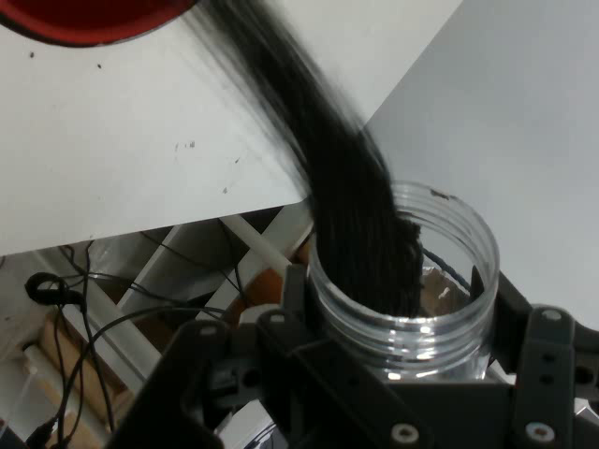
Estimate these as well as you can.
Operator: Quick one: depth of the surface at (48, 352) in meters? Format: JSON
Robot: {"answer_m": 1.825}
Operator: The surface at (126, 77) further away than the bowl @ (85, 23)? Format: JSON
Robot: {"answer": true}
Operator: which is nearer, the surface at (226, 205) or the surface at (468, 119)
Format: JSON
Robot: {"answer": "surface at (226, 205)"}
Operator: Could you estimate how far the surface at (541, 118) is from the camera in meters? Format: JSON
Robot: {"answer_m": 1.101}
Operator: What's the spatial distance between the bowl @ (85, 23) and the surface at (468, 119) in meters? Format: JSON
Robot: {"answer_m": 1.025}
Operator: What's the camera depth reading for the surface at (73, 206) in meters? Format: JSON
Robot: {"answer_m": 0.434}
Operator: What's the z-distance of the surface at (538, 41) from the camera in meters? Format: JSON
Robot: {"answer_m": 1.088}
